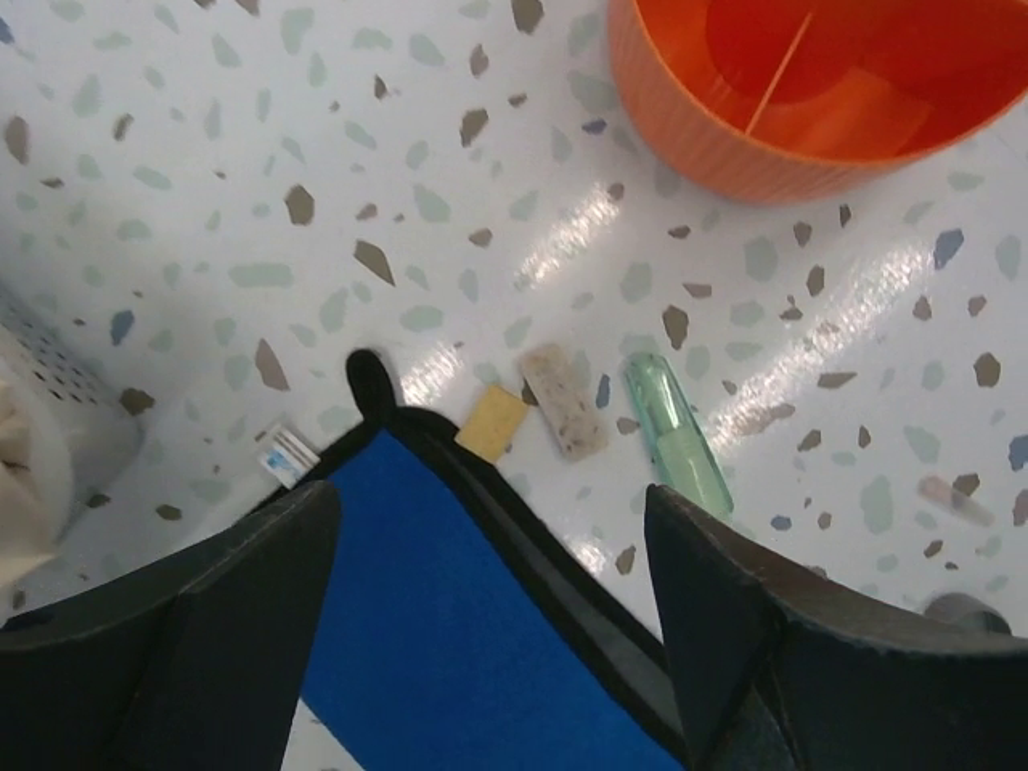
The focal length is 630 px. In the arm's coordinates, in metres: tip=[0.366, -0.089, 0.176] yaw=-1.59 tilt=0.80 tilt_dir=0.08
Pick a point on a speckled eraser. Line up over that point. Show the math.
Speckled eraser: pixel (572, 418)
Where the gripper would land: (536, 424)
Gap right in the picture ≈ 0.018 m
Gap up in the picture ≈ 0.004 m
Picture right, in the arm's axes = (cos(yaw), sin(yaw)) = (cos(-1.59), sin(-1.59)) = (-0.019, -1.000)
Picture up, in the arm's axes = (-sin(yaw), cos(yaw)) = (1.000, -0.019)
Move = gap right * picture right + gap up * picture up = 0.018 * (-0.019, -1.000) + 0.004 * (1.000, -0.019) = (0.004, -0.018) m
Target = tip + move = (0.366, -0.089) + (0.004, -0.018) = (0.370, -0.107) m
Length of the move = sqrt(0.004^2 + (-0.018)^2) = 0.018 m
Already lined up (within 0.02 m)? 0.018 < 0.02, so yes
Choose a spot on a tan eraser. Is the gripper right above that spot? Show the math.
Tan eraser: pixel (498, 413)
Where the gripper would land: (536, 424)
Gap right in the picture ≈ -0.016 m
Gap up in the picture ≈ 0.007 m
Picture right, in the arm's axes = (cos(yaw), sin(yaw)) = (cos(-1.59), sin(-1.59)) = (-0.019, -1.000)
Picture up, in the arm's axes = (-sin(yaw), cos(yaw)) = (1.000, -0.019)
Move = gap right * picture right + gap up * picture up = -0.016 * (-0.019, -1.000) + 0.007 * (1.000, -0.019) = (0.007, 0.016) m
Target = tip + move = (0.366, -0.089) + (0.007, 0.016) = (0.373, -0.073) m
Length of the move = sqrt(0.007^2 + 0.016^2) = 0.017 m
Lined up (within 0.02 m)? 0.017 < 0.02, so yes
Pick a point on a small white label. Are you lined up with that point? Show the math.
Small white label: pixel (283, 456)
Where the gripper would land: (536, 424)
Gap right in the picture ≈ -0.122 m
Gap up in the picture ≈ -0.015 m
Picture right, in the arm's axes = (cos(yaw), sin(yaw)) = (cos(-1.59), sin(-1.59)) = (-0.019, -1.000)
Picture up, in the arm's axes = (-sin(yaw), cos(yaw)) = (1.000, -0.019)
Move = gap right * picture right + gap up * picture up = -0.122 * (-0.019, -1.000) + (-0.015) * (1.000, -0.019) = (-0.013, 0.122) m
Target = tip + move = (0.366, -0.089) + (-0.013, 0.122) = (0.353, 0.033) m
Length of the move = sqrt((-0.013)^2 + 0.122^2) = 0.123 m
Lined up (within 0.02 m)? 0.123 >= 0.02, so no
